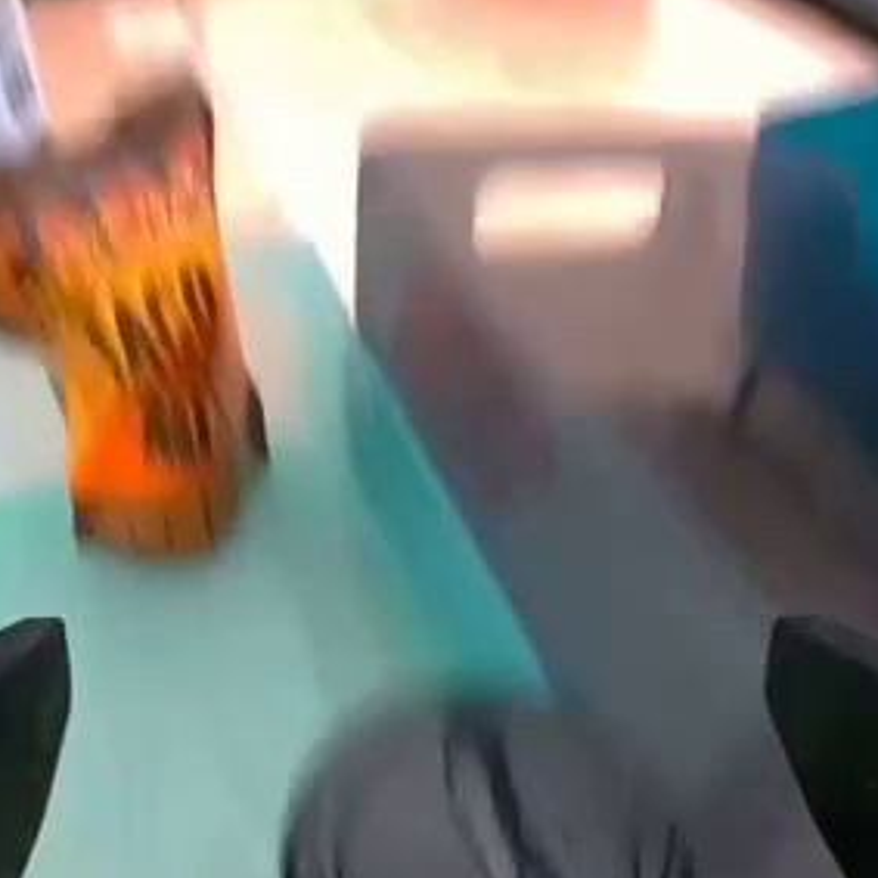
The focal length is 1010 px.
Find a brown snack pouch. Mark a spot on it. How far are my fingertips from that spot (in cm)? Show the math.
Where the fingertips would meet: pixel (415, 654), depth: about 10.9 cm
Brown snack pouch: pixel (76, 259), depth: about 21.9 cm
Ahead = object depth - fingertip depth = 21.9 - 10.9 = 11.0 cm
Right of the fingertips: about -6.3 cm
Down from the fingertips: about -6.7 cm
Total distance = sqrt(ahead^2 + right^2 + down^2) = sqrt(11.0^2 + (-6.3)^2 + (-6.7)^2) = 14.3 cm
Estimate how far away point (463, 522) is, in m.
0.286
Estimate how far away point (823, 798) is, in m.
0.096
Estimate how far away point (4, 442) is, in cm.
32.4
